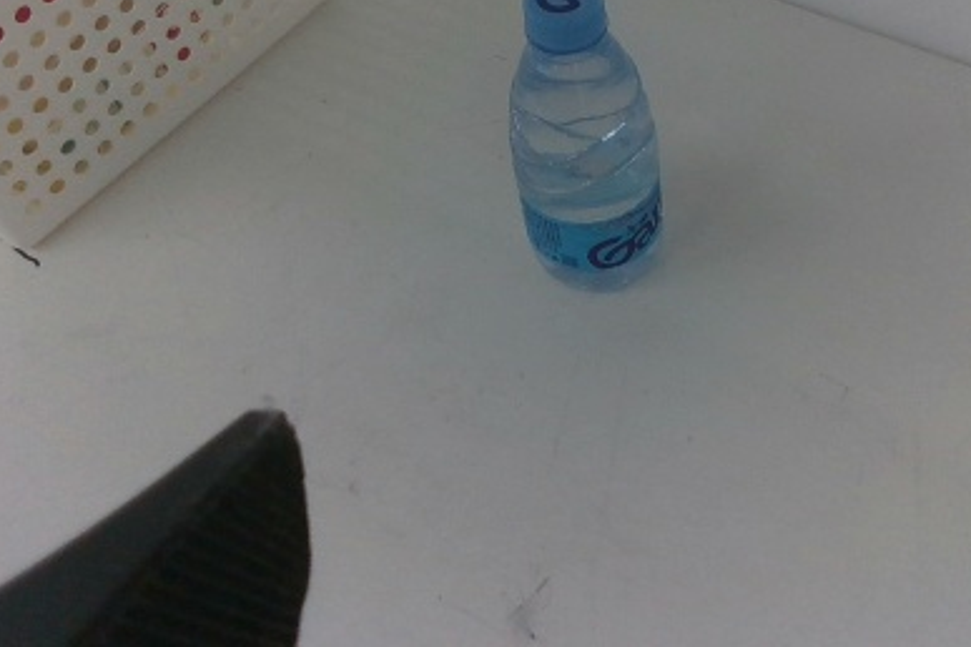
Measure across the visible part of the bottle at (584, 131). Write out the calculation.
Actual span ~ 6.1 cm
Edge pixels: (510, 137), (652, 126)
Apparent span = sqrt((652 - 510)**2 + (137 - 126)**2) = 142 px
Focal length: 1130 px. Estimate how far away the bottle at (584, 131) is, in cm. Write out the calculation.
Depth = focal length * actual span / apparent span = 1130 * 6.1 / 142 = 48.5 cm
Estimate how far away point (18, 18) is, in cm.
50.5
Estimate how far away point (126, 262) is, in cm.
57.4
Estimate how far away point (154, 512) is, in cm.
9.2
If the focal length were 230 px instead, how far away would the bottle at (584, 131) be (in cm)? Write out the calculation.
Depth = focal length * actual span / apparent span = 230 * 6.1 / 142 = 9.9 cm
